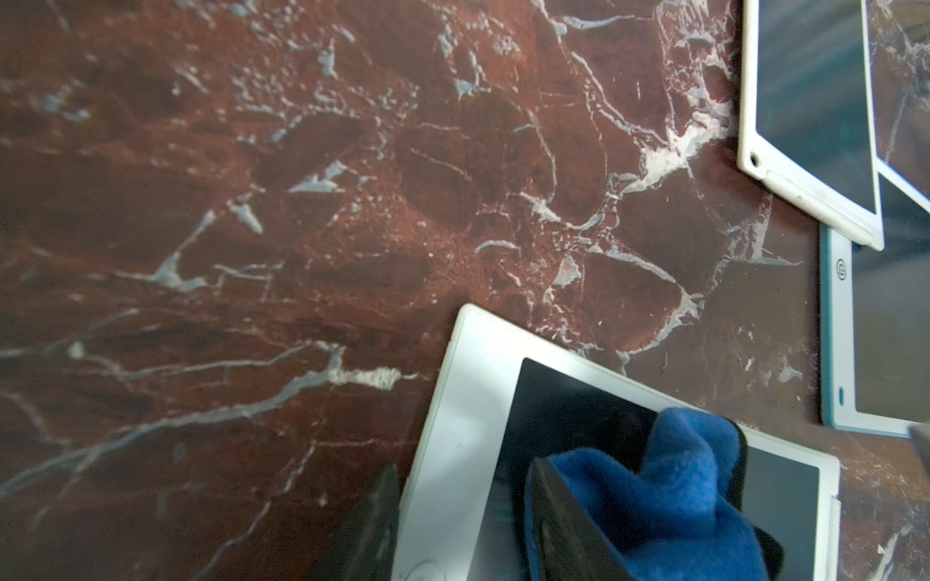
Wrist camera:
- What left-right and up-down translation of the end effector aligns it with the white-framed tablet at <515, 386>, leaving depth alone?
- right by 18 mm, then up by 9 mm
- What left-right and up-down translation of the end effector aligns it with the blue cloth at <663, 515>, leaving depth alone?
- right by 53 mm, then down by 2 mm
- remaining fingertip advance to the white-framed tablet at <515, 386>?
- 25 mm
